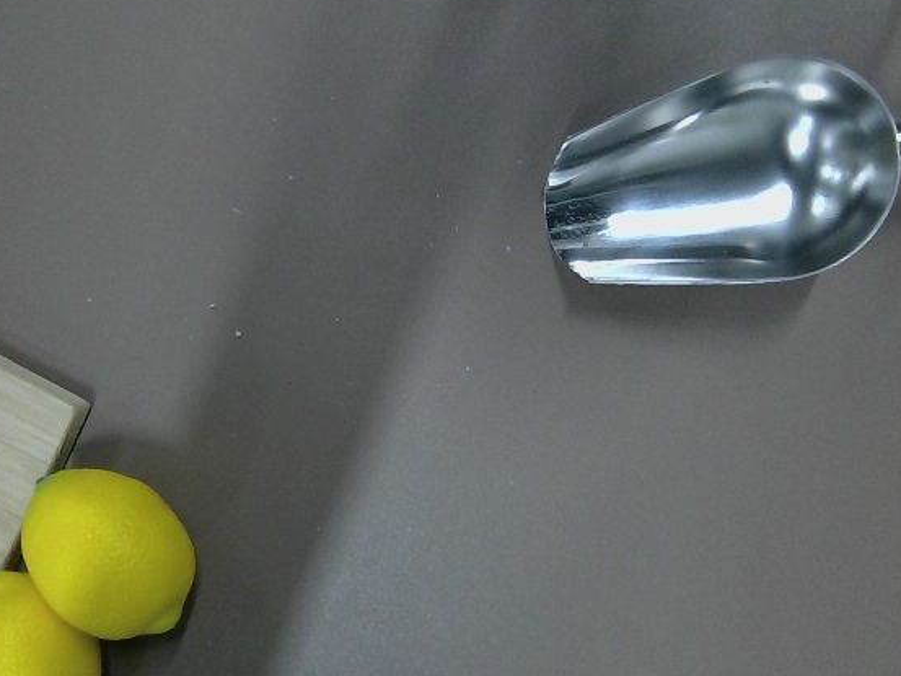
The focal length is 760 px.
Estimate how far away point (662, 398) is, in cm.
38.7
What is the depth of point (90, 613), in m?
0.35
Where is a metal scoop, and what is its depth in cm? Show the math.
Location: (753, 176)
Edges: (743, 65), (743, 282)
Size in pixels = 282 - 65 = 217 px
Actual size ≈ 10.0 cm
Depth = focal length × actual size / size in pixels = 760 × 10.0 / 217 = 35.0 cm
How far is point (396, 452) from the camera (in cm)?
39.5
